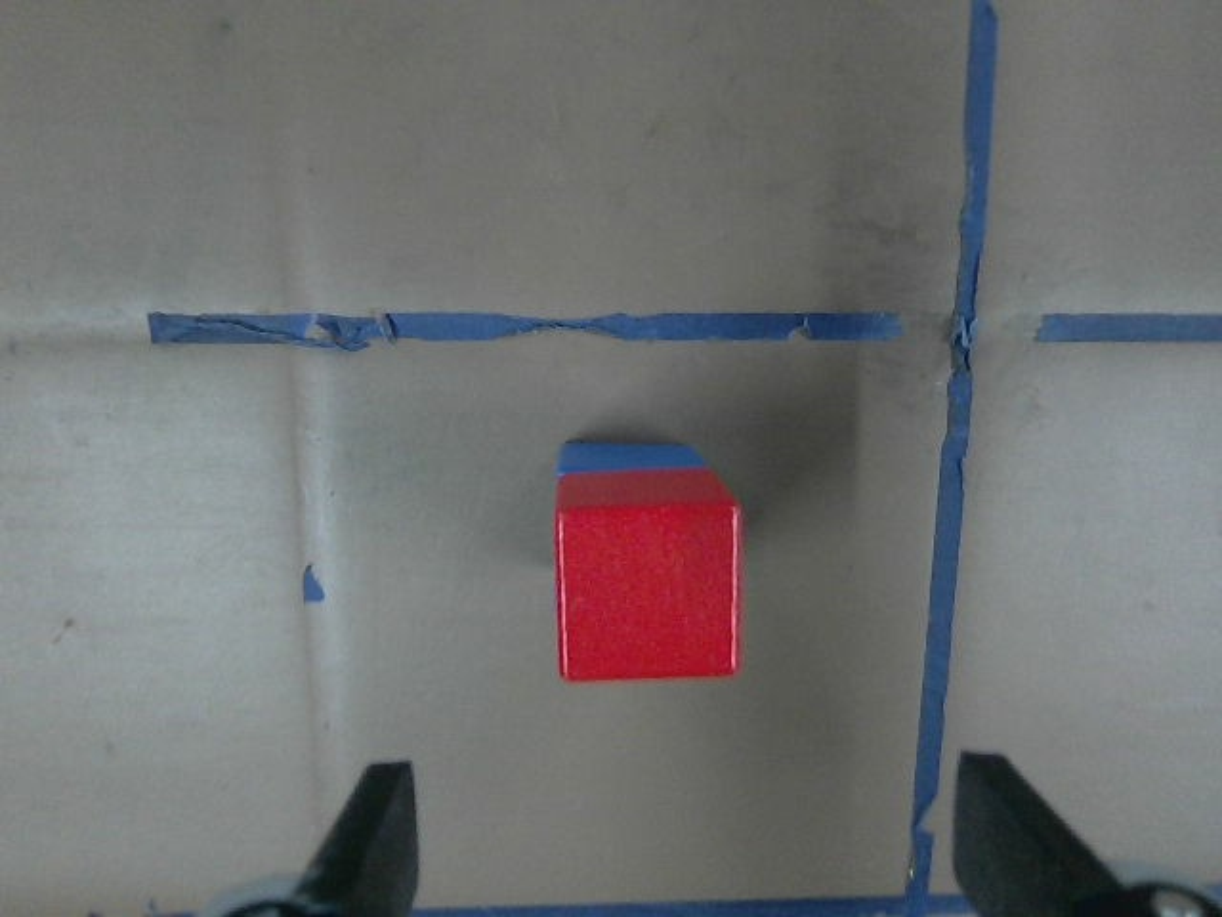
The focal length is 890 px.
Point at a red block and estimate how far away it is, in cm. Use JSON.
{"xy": [646, 539], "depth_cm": 23.0}
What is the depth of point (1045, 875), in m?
0.114
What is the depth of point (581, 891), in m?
0.360
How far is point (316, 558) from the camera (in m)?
0.329
